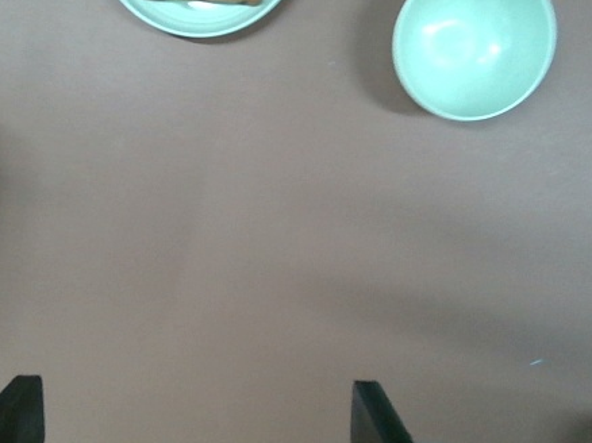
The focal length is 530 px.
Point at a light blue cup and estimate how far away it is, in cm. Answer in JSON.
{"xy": [475, 37], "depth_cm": 48.6}
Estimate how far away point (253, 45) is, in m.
0.513
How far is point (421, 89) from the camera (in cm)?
48.4
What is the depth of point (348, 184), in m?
0.531
